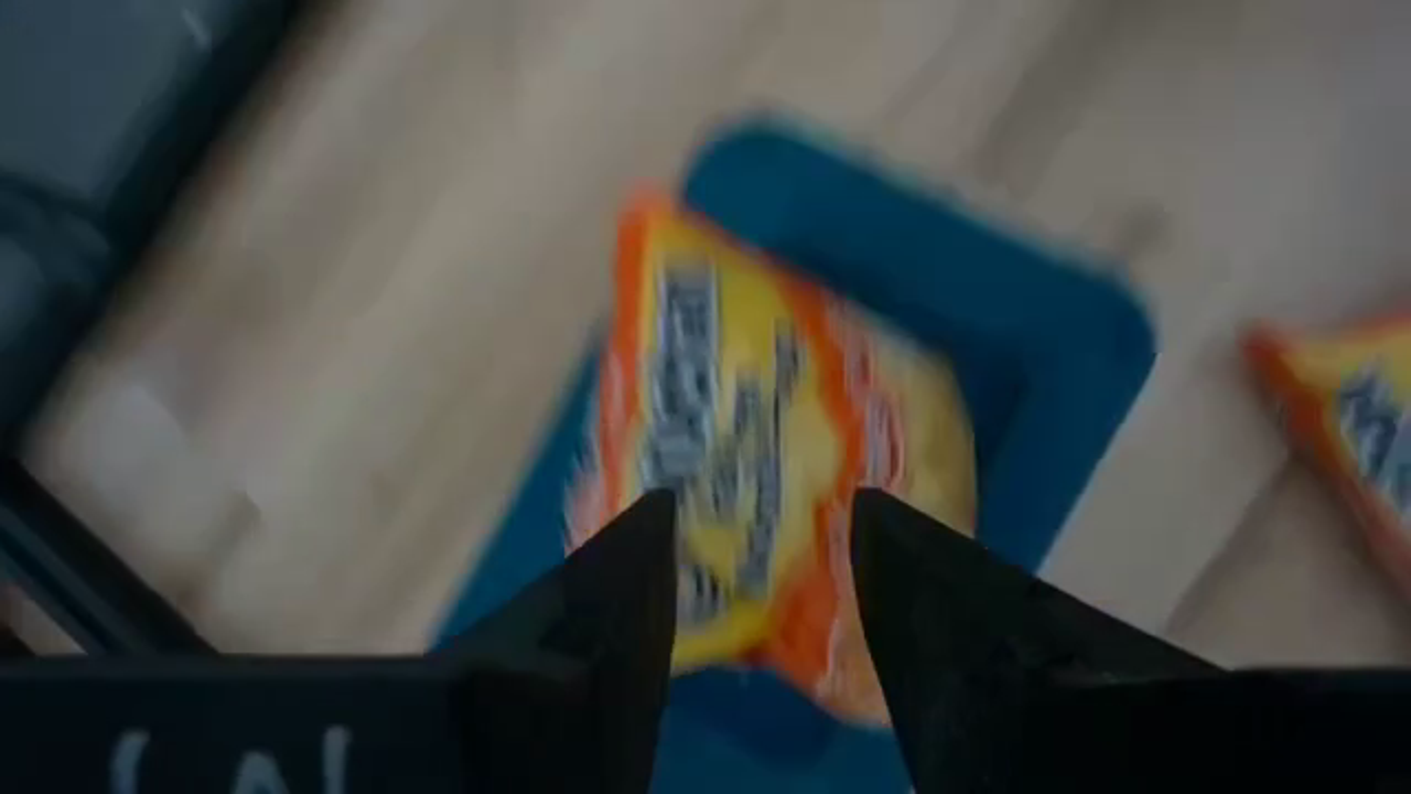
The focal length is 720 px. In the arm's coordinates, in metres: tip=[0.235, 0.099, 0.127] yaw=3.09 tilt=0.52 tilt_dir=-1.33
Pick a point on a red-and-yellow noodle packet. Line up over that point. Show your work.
Red-and-yellow noodle packet: at (772, 406)
Spot straight below the gripper: (808, 518)
Error right in the image ≈ -0.003 m
Error up in the image ≈ 0.025 m
Image right, in the arm's axes = (cos(yaw), sin(yaw)) = (cos(3.09), sin(3.09)) = (-0.999, 0.052)
Image up, in the arm's axes = (-sin(yaw), cos(yaw)) = (-0.052, -0.999)
Move = error right * image right + error up * image up = -0.003 * (-0.999, 0.052) + 0.025 * (-0.052, -0.999) = (0.002, -0.025) m
Target = tip + move = (0.235, 0.099) + (0.002, -0.025) = (0.237, 0.074) m
Distance to move = sqrt(0.002^2 + (-0.025)^2) = 0.025 m
Lined up to begin with (within 0.02 m)? 0.025 >= 0.02, so no
